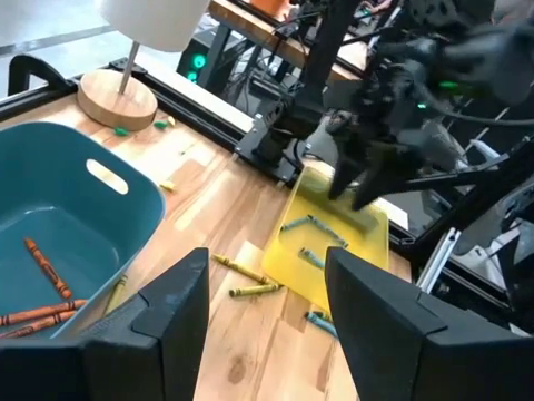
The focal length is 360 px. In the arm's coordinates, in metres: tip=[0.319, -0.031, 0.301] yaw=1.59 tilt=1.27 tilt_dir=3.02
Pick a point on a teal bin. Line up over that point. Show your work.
Teal bin: pixel (2, 189)
Spot straight below the gripper: below the image
Error right in the image ≈ -0.188 m
Error up in the image ≈ 0.250 m
Image right, in the arm's axes = (cos(yaw), sin(yaw)) = (cos(1.59), sin(1.59)) = (-0.019, 1.000)
Image up, in the arm's axes = (-sin(yaw), cos(yaw)) = (-1.000, -0.019)
Move = error right × image right + error up × image up = -0.188 × (-0.019, 1.000) + 0.250 × (-1.000, -0.019) = (-0.246, -0.193) m
Goal = tip + move = (0.319, -0.031) + (-0.246, -0.193) = (0.073, -0.224) m
Length of the move = √((-0.246)² + (-0.193)²) = 0.313 m
Lined up to begin with (within 0.02 m)? 0.313 ≥ 0.02, so no
